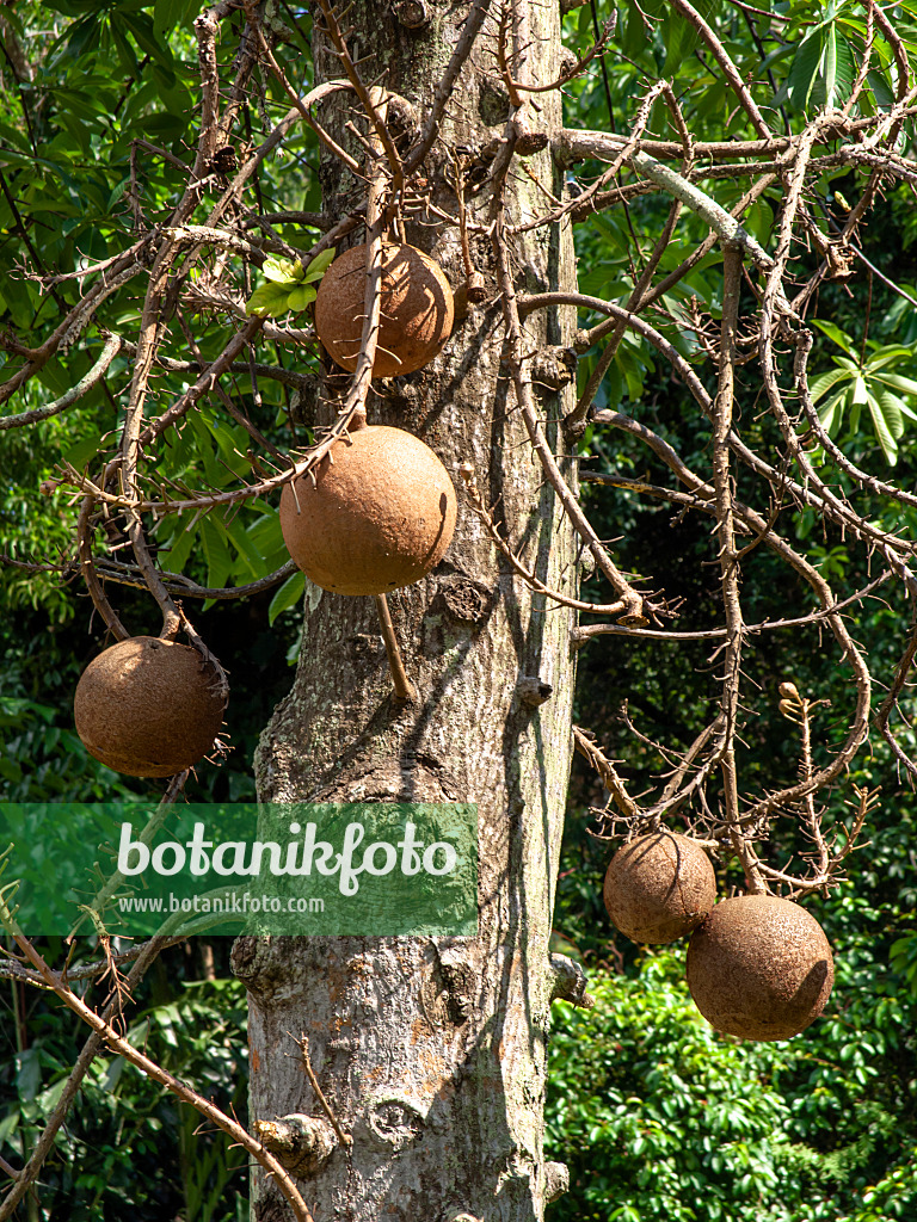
**Question:** Which lies at the greater depth: the green leaf at (830,63) or the round brown fruit at (370,513)?
**Answer:** the green leaf

**Question:** How far is the fruit stalk at (394,653) located from the round brown fruit at (370,513), in meters?
**Answer:** 0.32 m

**Question:** Say the depth of the fruit stalk at (394,653). Answer in meters.
**Answer:** 1.97 m

**Question:** Camera-to-knot on trunk at (297,1142) range, in meters?
**Answer:** 1.86 m

**Question:** How far are the green leaf at (830,63) and the knot on trunk at (297,1142) from each other, in meters?
**Answer:** 1.70 m

**Question:** Tell me the distance between the camera and the surface at (528,653). Answer in meters.
**Answer:** 2.12 m

**Question:** What distance is the surface at (314,691) from the camera at, in meters?
**Answer:** 2.10 m

